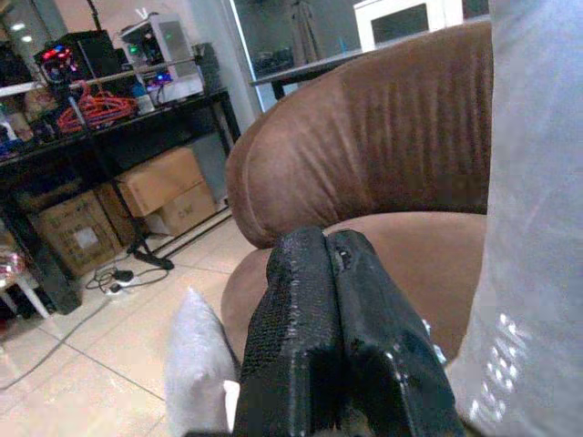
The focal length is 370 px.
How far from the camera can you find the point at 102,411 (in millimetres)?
1076

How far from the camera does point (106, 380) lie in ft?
3.94

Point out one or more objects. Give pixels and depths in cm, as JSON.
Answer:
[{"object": "sofa", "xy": [383, 156], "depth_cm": 83.7}]

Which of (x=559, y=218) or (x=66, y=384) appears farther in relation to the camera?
(x=66, y=384)

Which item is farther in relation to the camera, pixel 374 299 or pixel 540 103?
pixel 540 103

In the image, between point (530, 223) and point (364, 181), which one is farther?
point (364, 181)

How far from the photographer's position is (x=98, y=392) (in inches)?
45.35

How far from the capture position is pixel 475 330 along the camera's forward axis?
323mm

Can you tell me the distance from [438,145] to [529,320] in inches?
22.09

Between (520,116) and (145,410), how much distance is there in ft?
3.78

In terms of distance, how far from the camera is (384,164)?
840 millimetres

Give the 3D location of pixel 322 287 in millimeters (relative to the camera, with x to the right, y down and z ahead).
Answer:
(5, 13, 68)

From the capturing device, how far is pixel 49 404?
1167 millimetres

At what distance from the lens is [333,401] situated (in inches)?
2.35

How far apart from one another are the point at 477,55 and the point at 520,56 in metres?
0.56

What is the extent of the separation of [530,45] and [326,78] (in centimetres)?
71.2

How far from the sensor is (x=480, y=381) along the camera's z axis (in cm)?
32.1

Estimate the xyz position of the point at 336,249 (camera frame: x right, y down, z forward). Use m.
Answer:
(0.009, 0.007, 0.081)
